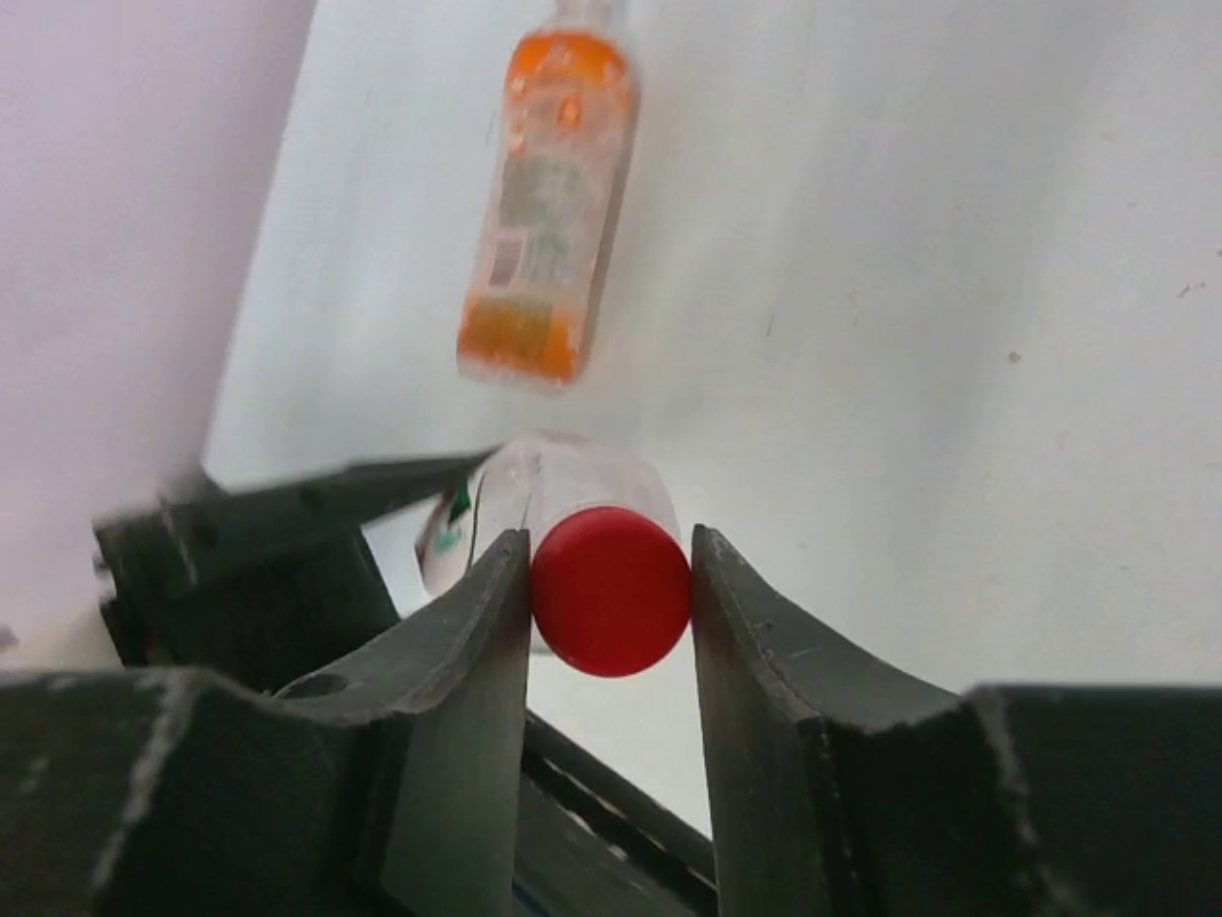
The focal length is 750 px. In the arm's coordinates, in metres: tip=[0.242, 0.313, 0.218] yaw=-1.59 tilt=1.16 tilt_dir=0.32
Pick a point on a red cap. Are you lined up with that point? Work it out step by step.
Red cap: at (608, 572)
Spot straight below the gripper: (613, 547)
Gap right in the image ≈ 0.006 m
Gap up in the image ≈ -0.005 m
Image right, in the arm's axes = (cos(yaw), sin(yaw)) = (cos(-1.59), sin(-1.59)) = (-0.019, -1.000)
Image up, in the arm's axes = (-sin(yaw), cos(yaw)) = (1.000, -0.019)
Move = gap right × image right + gap up × image up = 0.006 × (-0.019, -1.000) + (-0.005) × (1.000, -0.019) = (-0.005, -0.006) m
Goal = tip + move = (0.242, 0.313) + (-0.005, -0.006) = (0.237, 0.307) m
Distance to move = √((-0.005)² + (-0.006)²) = 0.008 m
Lined up (within 0.02 m)? 0.008 < 0.02, so yes
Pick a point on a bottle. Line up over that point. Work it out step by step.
Bottle: at (569, 94)
Spot straight below the gripper: (613, 547)
Gap right in the image ≈ -0.127 m
Gap up in the image ≈ 0.227 m
Image right, in the arm's axes = (cos(yaw), sin(yaw)) = (cos(-1.59), sin(-1.59)) = (-0.019, -1.000)
Image up, in the arm's axes = (-sin(yaw), cos(yaw)) = (1.000, -0.019)
Move = gap right × image right + gap up × image up = -0.127 × (-0.019, -1.000) + 0.227 × (1.000, -0.019) = (0.229, 0.123) m
Goal = tip + move = (0.242, 0.313) + (0.229, 0.123) = (0.471, 0.436) m
Distance to move = √(0.229² + 0.123²) = 0.260 m
Lined up before the move (within 0.02 m)? 0.260 ≥ 0.02, so no
